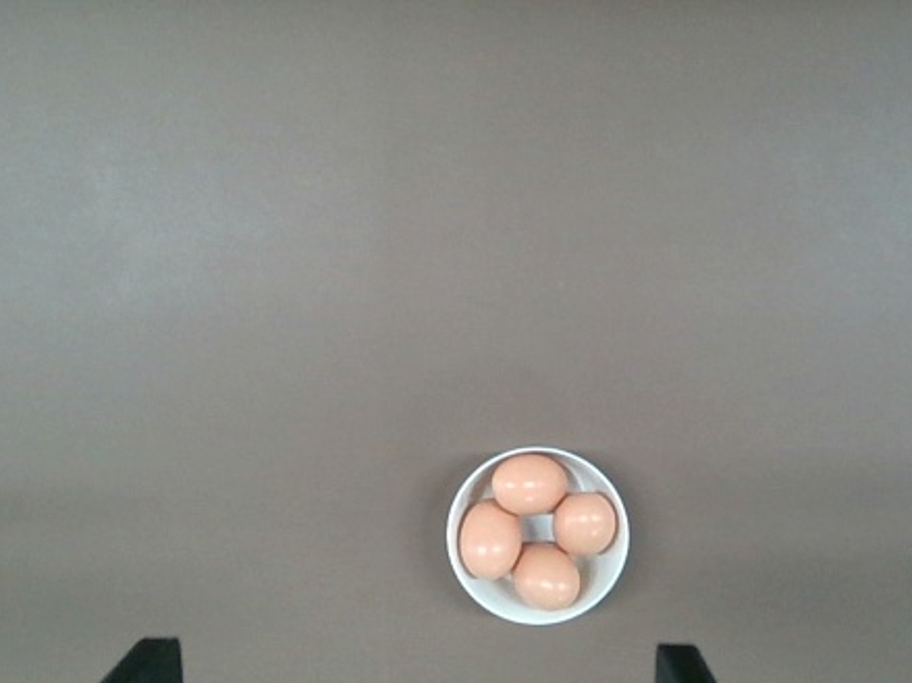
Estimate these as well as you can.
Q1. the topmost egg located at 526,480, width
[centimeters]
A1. 5 cm

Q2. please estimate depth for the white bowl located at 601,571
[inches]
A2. 21 in

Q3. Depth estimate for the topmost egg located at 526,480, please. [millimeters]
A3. 522 mm

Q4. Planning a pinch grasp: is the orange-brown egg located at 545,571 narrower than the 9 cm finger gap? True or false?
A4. True

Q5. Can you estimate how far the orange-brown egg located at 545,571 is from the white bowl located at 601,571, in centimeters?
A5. 4 cm

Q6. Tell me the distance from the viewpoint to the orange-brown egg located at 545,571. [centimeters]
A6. 52 cm

